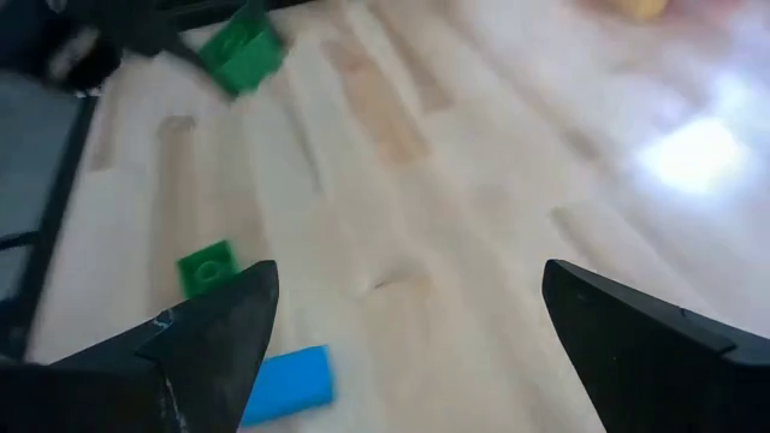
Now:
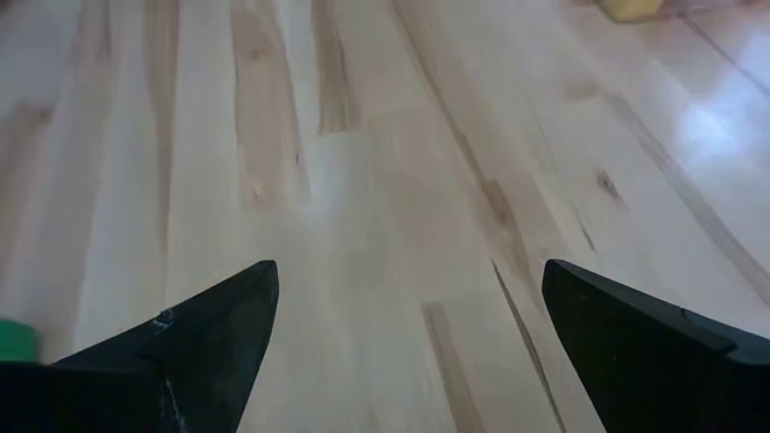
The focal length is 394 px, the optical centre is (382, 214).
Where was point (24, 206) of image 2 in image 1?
[194, 182]
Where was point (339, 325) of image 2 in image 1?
[487, 232]
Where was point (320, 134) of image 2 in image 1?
[425, 113]
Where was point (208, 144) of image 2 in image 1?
[335, 128]
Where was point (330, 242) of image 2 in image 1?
[460, 180]
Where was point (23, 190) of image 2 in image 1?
[189, 172]
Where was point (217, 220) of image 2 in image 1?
[361, 176]
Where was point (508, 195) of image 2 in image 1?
[589, 138]
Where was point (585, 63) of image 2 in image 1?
[618, 52]
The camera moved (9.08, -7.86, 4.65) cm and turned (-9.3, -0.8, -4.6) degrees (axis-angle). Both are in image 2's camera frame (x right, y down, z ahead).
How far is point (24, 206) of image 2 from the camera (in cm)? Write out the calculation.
In image 1: (194, 182)
Lens distortion: small
With the camera's turn undone = (194, 182) rotated by (9.3, 0.8, 4.6) degrees = (201, 101)
Parallax in x = 201 - 24 = 177 px
Pixels from centre = 201 - 382 = -181 px
Depth = (focal length * move right - pixels from centre * move ahead) / parallax = (394 * 9.08 - (-181) * 4.65) / 177 = (3577.52 - (-841.65)) / 177 = 4419.17 / 177 = 25.0 cm
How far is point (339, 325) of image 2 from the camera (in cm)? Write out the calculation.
In image 1: (487, 232)
Lens distortion: small
With the camera's turn undone = (487, 232) rotated by (9.3, 0.8, 4.6) degrees = (494, 177)
Parallax in x = 494 - 339 = 155 px
Pixels from centre = 494 - 382 = 112 px
Depth = (focal length * move right - pixels from centre * move ahead) / parallax = (394 * 9.08 - 112 * 4.65) / 155 = (3577.52 - 520.8) / 155 = 3056.72 / 155 = 19.7 cm
